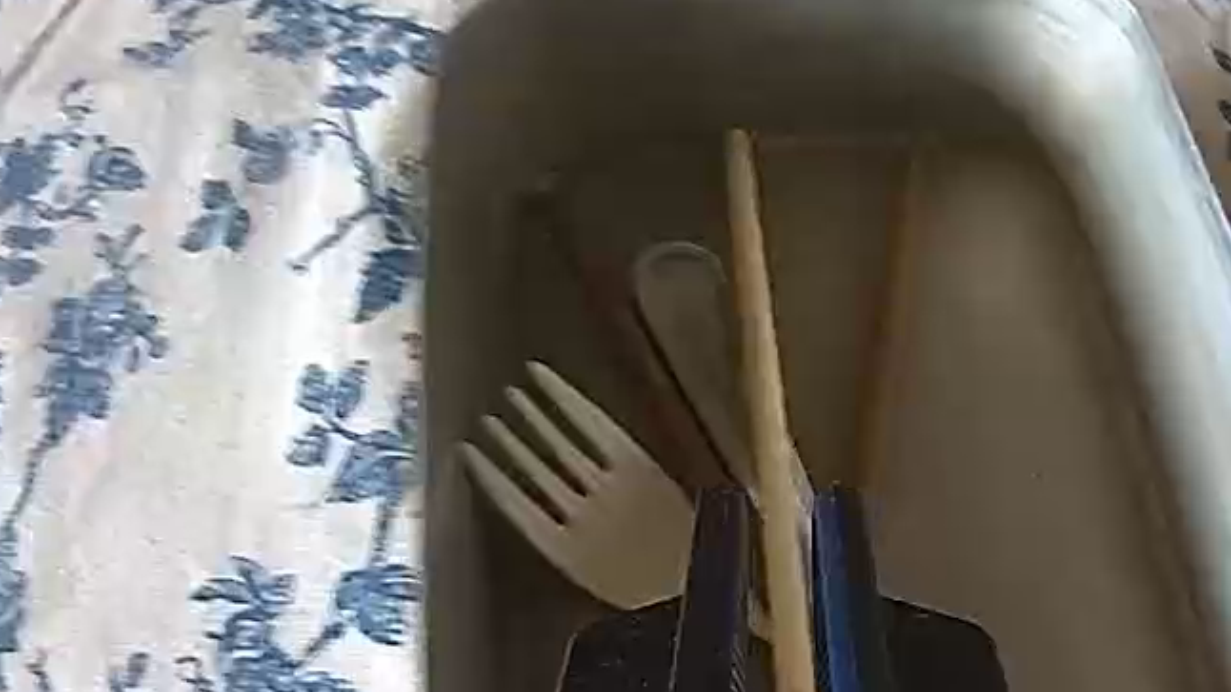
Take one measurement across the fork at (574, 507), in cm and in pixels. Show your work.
True size ~ 2.5 cm
Edges: (534, 552), (637, 440)
Apparent size = sqrt((637 - 534)**2 + (552 - 440)**2) = 152 px
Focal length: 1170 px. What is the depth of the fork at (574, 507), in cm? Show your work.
Depth = focal length * true size / apparent size = 1170 * 2.5 / 152 = 19.2 cm
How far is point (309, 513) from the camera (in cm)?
19.4
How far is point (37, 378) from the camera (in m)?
0.206
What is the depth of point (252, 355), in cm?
21.2
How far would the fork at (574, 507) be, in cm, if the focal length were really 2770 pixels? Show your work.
Depth = focal length * true size / apparent size = 2770 * 2.5 / 152 = 45.6 cm
